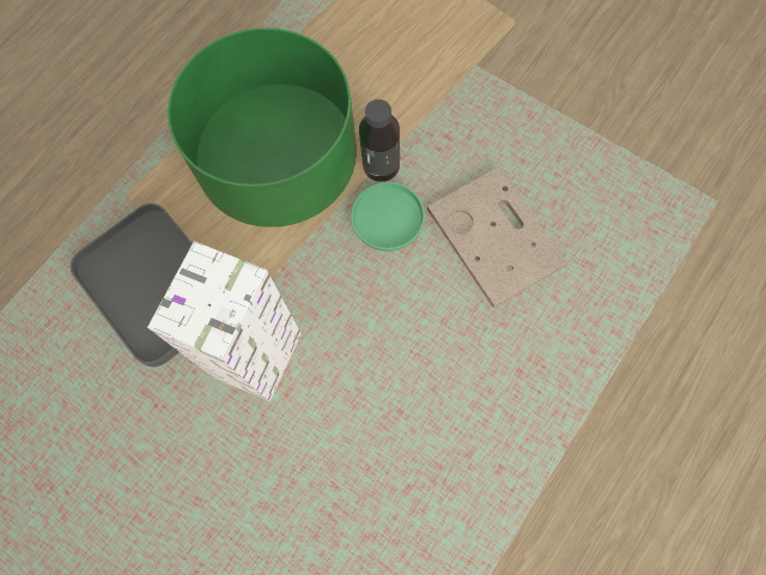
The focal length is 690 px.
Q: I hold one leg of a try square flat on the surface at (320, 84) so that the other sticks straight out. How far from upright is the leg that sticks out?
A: about 90°
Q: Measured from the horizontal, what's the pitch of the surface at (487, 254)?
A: about 0°
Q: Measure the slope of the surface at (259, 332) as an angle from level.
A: about 90°
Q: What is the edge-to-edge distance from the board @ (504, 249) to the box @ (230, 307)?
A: about 22 centimeters
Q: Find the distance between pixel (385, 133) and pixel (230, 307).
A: about 31 centimeters
